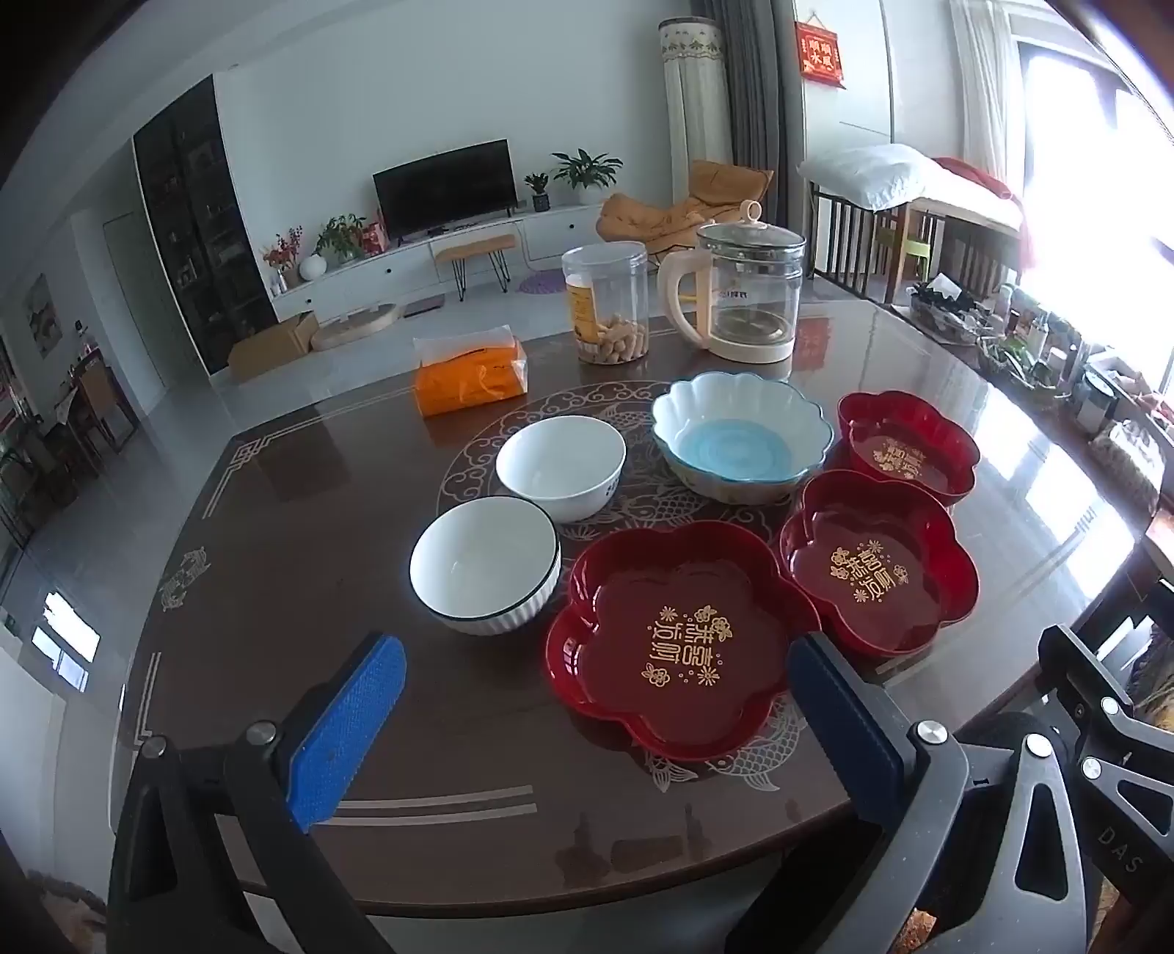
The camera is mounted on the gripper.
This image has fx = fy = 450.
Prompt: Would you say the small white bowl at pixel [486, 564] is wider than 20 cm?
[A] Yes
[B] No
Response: B

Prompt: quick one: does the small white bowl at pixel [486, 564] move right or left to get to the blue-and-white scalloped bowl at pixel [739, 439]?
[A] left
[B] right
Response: B

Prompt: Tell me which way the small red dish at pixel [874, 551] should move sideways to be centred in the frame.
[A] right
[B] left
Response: B

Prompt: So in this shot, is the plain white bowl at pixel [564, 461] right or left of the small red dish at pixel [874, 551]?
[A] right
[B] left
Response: B

